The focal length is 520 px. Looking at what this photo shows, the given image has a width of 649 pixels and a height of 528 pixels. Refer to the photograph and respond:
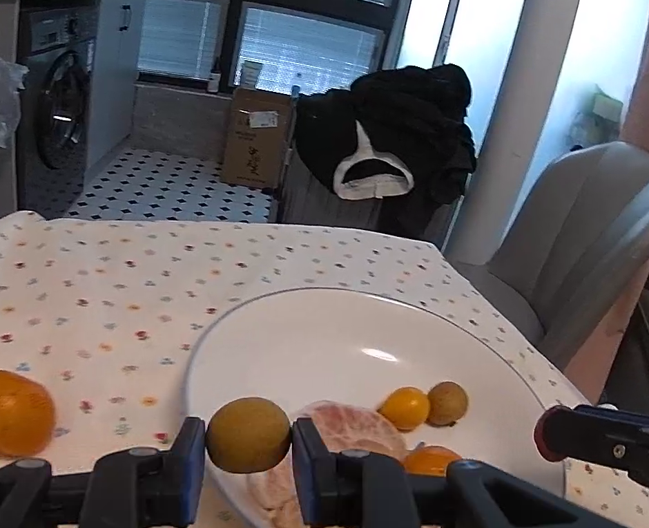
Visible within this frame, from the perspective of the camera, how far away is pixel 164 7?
2.43 metres

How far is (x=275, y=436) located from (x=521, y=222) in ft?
3.97

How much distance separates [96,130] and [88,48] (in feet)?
1.44

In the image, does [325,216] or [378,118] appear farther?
[325,216]

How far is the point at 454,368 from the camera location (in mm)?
313

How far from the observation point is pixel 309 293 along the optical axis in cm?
32.3

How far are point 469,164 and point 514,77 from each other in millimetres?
267

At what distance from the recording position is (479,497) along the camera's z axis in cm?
8.2

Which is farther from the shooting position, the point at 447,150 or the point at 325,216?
the point at 325,216

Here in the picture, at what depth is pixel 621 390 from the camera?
1189 mm

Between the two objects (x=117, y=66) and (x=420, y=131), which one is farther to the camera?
(x=117, y=66)

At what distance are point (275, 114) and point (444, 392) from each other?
2264 millimetres

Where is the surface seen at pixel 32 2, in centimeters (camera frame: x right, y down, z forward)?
(-82.1, -80.1, 119.6)

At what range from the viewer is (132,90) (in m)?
2.46

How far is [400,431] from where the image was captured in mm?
285

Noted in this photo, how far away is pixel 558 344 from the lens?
0.99 meters

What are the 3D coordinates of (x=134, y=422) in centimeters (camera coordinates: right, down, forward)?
(-9.7, 8.1, 24.3)
